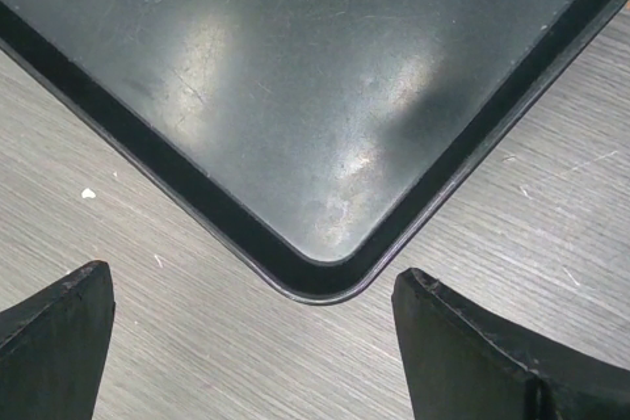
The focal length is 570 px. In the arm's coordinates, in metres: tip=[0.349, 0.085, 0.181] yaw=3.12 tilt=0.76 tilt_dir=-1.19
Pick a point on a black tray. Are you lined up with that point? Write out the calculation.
Black tray: pixel (303, 38)
Spot straight below the gripper: (367, 186)
Gap right in the image ≈ -0.036 m
Gap up in the image ≈ 0.077 m
Image right, in the arm's axes = (cos(yaw), sin(yaw)) = (cos(3.12), sin(3.12)) = (-1.000, 0.022)
Image up, in the arm's axes = (-sin(yaw), cos(yaw)) = (-0.022, -1.000)
Move = gap right × image right + gap up × image up = -0.036 × (-1.000, 0.022) + 0.077 × (-0.022, -1.000) = (0.034, -0.078) m
New position = tip + move = (0.349, 0.085) + (0.034, -0.078) = (0.383, 0.007) m
Length of the move = √(0.034² + (-0.078)²) = 0.085 m
Lined up (within 0.02 m)? 0.085 ≥ 0.02, so no
